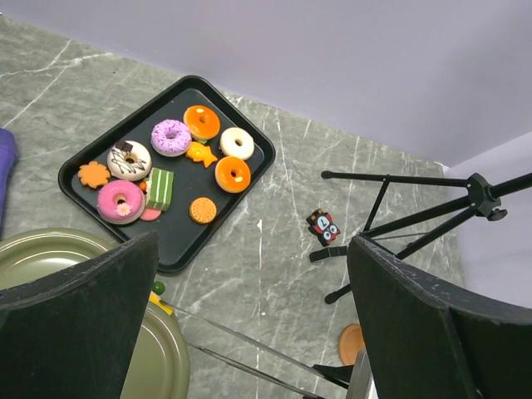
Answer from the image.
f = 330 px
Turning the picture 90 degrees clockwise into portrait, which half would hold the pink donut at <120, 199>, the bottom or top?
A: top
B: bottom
A

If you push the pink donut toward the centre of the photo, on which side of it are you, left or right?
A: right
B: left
B

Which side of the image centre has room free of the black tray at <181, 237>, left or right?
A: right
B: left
A

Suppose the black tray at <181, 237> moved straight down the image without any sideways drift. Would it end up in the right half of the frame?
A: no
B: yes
A

